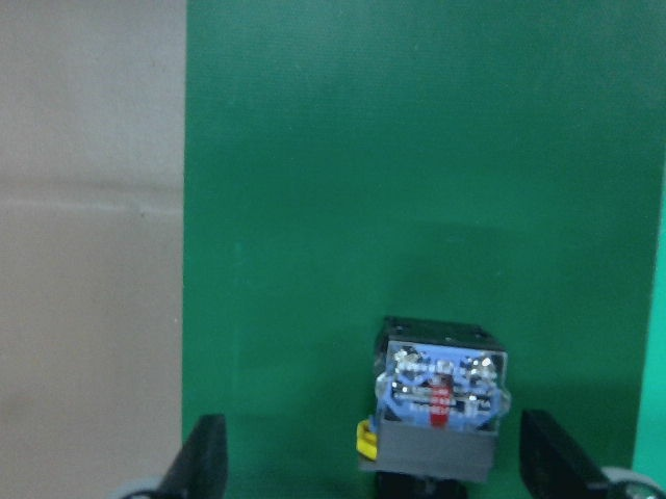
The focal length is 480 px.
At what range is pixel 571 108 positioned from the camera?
0.143 m

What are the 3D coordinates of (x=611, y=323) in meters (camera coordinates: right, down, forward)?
(0.085, 0.024, 0.149)

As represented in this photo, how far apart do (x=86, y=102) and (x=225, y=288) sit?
132 millimetres

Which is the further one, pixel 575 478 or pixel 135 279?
pixel 135 279

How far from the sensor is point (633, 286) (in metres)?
0.148

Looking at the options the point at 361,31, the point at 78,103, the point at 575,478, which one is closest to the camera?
the point at 575,478

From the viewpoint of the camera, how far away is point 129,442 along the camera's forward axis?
237mm

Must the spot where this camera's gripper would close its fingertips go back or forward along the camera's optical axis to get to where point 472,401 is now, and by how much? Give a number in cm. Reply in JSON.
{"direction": "back", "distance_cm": 3.0}

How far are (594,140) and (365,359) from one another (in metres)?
0.096

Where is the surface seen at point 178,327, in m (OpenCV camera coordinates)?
(-0.077, 0.039, 0.231)

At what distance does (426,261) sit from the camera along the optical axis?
0.150 metres

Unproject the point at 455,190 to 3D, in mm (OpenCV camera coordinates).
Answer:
(35, -17, 147)

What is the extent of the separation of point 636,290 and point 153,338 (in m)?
0.202

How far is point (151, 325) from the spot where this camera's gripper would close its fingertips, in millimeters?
126

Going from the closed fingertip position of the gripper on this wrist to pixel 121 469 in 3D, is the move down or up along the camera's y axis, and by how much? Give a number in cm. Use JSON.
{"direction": "down", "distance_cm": 5.2}

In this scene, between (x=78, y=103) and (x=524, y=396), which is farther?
(x=78, y=103)

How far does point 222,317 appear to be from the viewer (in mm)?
154

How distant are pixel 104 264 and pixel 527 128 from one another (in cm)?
19.3

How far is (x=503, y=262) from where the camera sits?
0.488 feet

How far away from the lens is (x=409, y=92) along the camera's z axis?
0.474ft

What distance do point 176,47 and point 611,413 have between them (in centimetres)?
22.5

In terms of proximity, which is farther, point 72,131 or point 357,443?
point 72,131

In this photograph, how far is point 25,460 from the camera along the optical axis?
241 mm

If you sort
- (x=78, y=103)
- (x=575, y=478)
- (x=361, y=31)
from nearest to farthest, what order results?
(x=575, y=478) → (x=361, y=31) → (x=78, y=103)

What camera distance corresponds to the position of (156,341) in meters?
0.232

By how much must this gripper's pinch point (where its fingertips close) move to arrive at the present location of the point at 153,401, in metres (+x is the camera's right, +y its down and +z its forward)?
(-0.102, 0.016, 0.075)

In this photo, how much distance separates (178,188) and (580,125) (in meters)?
0.168
